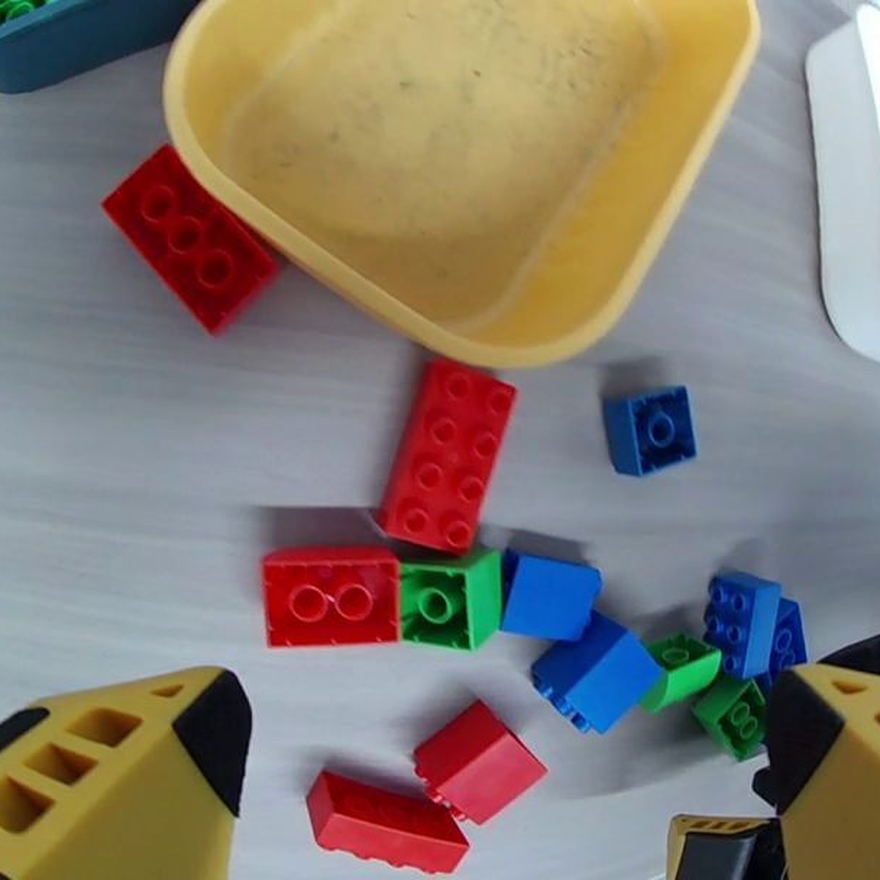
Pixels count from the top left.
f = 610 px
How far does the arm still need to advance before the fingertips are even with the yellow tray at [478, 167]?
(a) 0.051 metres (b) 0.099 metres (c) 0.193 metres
c
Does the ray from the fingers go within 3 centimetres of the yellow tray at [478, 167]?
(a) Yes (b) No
b
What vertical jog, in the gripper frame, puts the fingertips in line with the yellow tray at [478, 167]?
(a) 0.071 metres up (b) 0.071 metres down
a
